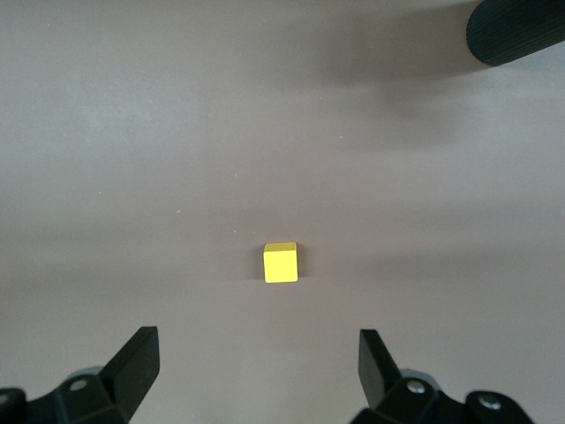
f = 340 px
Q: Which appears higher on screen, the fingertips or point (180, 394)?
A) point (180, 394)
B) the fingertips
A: B)
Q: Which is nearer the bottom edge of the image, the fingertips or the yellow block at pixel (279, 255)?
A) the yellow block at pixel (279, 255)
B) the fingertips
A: B)
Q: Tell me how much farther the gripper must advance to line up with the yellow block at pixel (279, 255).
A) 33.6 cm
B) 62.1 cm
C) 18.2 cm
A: A)
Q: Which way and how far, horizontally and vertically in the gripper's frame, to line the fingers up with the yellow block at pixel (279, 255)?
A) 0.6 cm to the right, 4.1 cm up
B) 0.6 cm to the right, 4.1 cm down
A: B)
